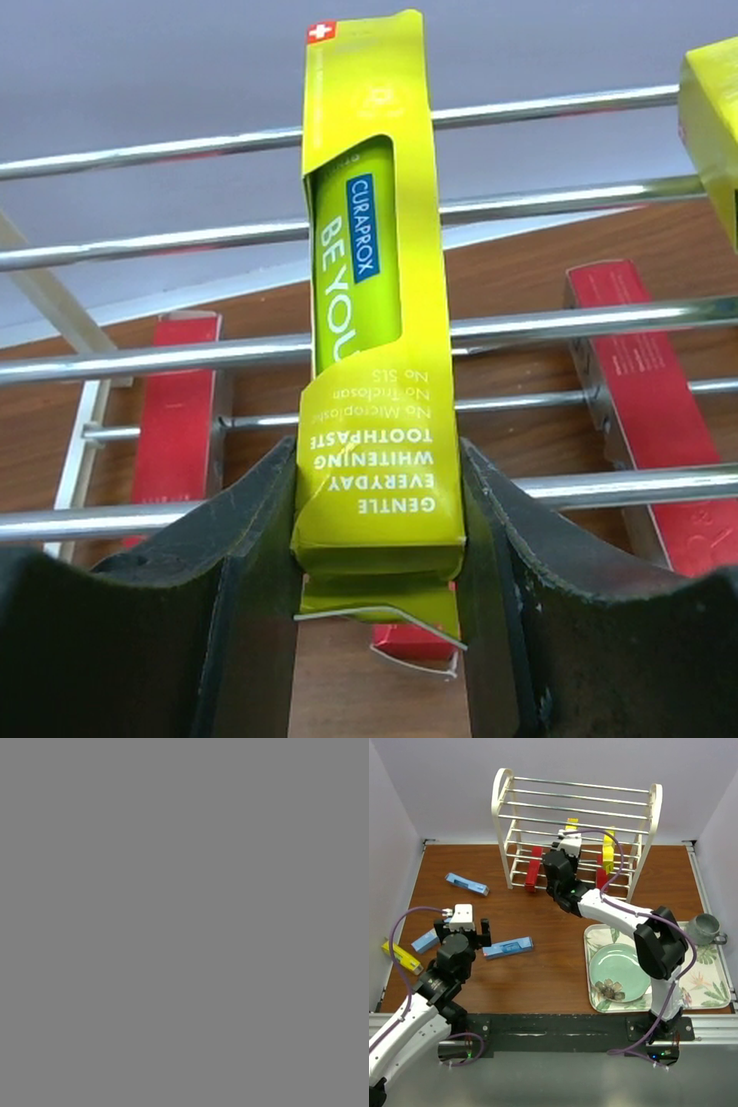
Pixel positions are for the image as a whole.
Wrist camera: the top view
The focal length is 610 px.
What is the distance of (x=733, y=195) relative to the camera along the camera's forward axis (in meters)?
0.189

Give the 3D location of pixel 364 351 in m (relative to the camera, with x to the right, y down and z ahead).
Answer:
(-0.001, -0.004, 0.129)

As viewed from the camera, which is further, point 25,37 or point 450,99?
point 450,99

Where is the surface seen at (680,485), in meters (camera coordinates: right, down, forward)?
(0.086, 0.032, 0.164)

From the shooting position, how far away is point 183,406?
1.092 feet

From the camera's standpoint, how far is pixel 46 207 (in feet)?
1.406

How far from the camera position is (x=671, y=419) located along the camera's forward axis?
29.4cm

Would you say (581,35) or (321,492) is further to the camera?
(581,35)

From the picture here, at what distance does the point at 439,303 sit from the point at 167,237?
149 mm

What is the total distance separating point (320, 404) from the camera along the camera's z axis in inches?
4.98

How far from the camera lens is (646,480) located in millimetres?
166

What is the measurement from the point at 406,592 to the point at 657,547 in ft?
0.189

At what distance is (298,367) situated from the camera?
430 millimetres

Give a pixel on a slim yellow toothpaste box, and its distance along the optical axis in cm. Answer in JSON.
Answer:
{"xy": [370, 294], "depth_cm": 14.3}

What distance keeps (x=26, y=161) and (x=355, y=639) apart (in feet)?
0.957

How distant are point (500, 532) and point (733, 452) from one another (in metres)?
0.334

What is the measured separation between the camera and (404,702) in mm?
313

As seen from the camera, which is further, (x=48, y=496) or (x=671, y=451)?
(x=48, y=496)

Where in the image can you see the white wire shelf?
(113, 362)
